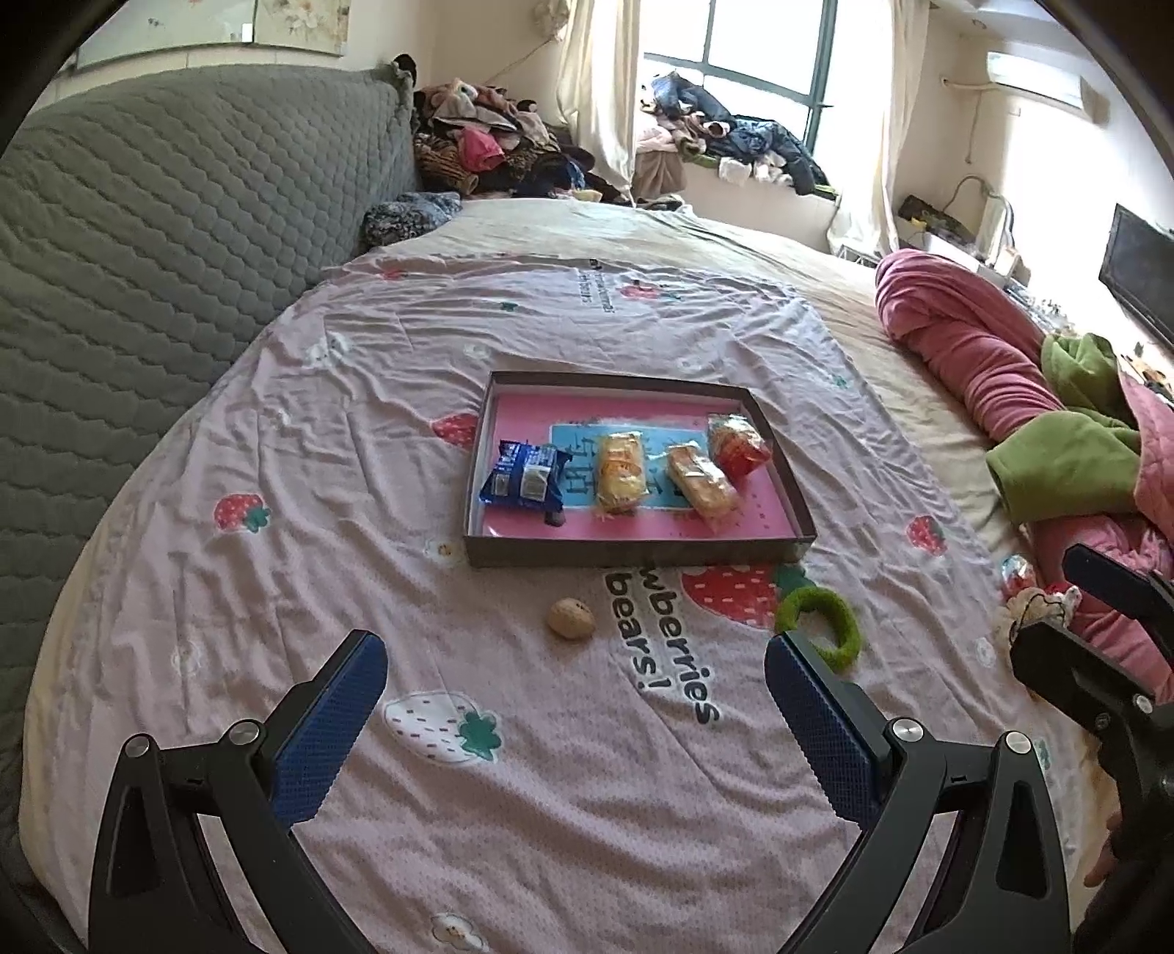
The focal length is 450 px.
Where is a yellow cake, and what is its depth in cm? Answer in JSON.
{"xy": [621, 470], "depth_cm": 40.4}
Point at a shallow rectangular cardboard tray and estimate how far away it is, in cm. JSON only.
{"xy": [630, 551], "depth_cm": 36.2}
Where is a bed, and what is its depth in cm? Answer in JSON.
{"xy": [734, 243], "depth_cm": 117.0}
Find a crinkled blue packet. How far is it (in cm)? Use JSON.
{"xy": [525, 478], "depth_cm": 38.8}
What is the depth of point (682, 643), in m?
0.330
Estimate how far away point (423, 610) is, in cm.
32.6
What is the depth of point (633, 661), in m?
0.315
